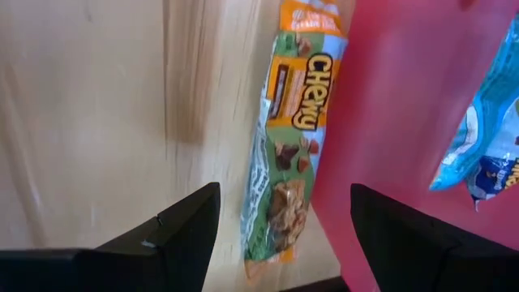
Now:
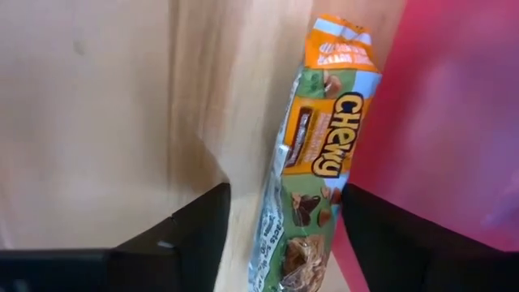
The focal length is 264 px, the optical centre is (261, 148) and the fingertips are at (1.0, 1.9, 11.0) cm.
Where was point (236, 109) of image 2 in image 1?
[222, 69]
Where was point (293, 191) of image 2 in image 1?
[275, 140]
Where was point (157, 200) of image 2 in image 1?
[159, 153]
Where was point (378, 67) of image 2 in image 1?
[342, 34]
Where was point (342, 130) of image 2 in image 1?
[316, 88]
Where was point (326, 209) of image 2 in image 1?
[304, 157]
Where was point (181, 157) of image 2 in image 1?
[175, 114]
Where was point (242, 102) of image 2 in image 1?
[226, 62]
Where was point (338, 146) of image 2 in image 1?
[314, 102]
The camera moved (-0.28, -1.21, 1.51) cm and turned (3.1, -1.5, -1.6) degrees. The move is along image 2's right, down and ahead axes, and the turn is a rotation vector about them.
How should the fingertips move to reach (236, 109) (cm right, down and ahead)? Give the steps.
Same point in image 1: (222, 69)
Lens distortion: small
Without the rotation = (222, 69) rotated by (-3.1, 1.5, 1.6) degrees = (232, 84)
Shift in y = 84 - 109 = -25 px
Pixels from centre = 84 - 148 = -64 px
Depth = (focal length × move down - pixels from centre × move ahead) / shift = (264 × (-1.21) - (-64) × 1.51) / (-25) = (-319.44 - (-96.64)) / (-25) = -222.8 / (-25) = 8.9 cm
Right of the camera = (x - centre x) × depth / focal length = (236 - 261) × 8.9 / 264 = -0.8 cm
Down from the camera = (y - centre y) × depth / focal length = (109 - 148) × 8.9 / 264 = -1.3 cm
From the fingertips = (right, down, depth) - fingertips = (-0.8, -1.3, 8.9) - (1.0, 1.9, 11.0) = (-1.8, -3.2, -2.1) cm
Is that point where the fingertips would close? no
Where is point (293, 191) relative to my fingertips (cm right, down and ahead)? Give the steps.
Same point in image 1: (275, 140)
Lens distortion: small
Without the rotation = (275, 140) rotated by (-3.1, 1.5, 1.6) degrees = (282, 155)
Shift in y = 155 - 191 = -36 px
Pixels from centre = 155 - 148 = 7 px
Depth = (focal length × move down - pixels from centre × move ahead) / shift = (264 × (-1.21) - 7 × 1.51) / (-36) = (-319.44 - 10.57) / (-36) = -330.01 / (-36) = 9.2 cm
Right of the camera = (x - centre x) × depth / focal length = (293 - 261) × 9.2 / 264 = 1.1 cm
Down from the camera = (y - centre y) × depth / focal length = (191 - 148) × 9.2 / 264 = 1.5 cm
From the fingertips = (right, down, depth) - fingertips = (1.1, 1.5, 9.2) - (1.0, 1.9, 11.0) = (0.1, -0.4, -1.8) cm
Is that point where the fingertips would close? yes
